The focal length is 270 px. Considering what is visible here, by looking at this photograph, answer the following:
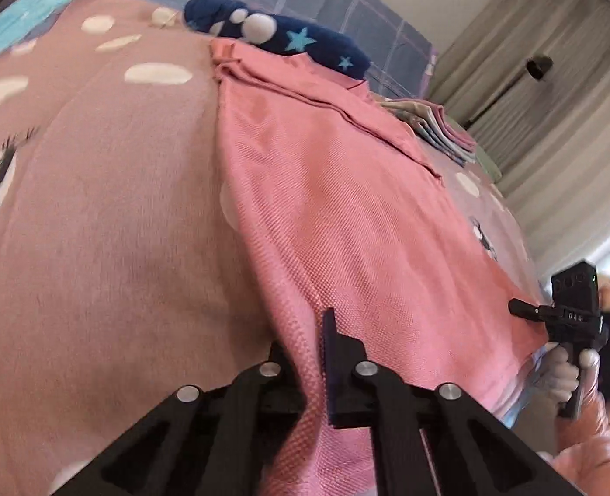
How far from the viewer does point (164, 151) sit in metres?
0.134

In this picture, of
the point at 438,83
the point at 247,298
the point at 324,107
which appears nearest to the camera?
the point at 247,298

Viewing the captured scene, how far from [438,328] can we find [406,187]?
0.578ft

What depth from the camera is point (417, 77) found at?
1160 mm

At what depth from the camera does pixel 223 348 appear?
0.309 feet

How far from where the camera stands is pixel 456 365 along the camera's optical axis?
139mm

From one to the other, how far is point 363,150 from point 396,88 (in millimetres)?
1165

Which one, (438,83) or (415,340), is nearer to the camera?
(415,340)

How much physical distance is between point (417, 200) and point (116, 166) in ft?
0.887

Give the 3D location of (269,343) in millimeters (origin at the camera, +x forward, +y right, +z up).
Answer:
(105, -15, -39)

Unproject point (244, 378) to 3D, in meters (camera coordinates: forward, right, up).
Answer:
(0.071, -0.018, -0.038)

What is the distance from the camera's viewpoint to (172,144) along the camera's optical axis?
0.459ft

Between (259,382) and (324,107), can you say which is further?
(324,107)

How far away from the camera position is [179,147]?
14.1cm

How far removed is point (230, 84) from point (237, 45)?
14.9 cm

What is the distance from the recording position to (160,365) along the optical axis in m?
0.078

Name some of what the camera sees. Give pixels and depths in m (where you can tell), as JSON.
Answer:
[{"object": "floor lamp", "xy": [541, 65]}, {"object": "pink knit garment", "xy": [340, 209], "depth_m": 0.171}, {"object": "pink deer-print blanket", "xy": [104, 235], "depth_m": 0.091}]

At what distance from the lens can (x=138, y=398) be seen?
2.65 inches
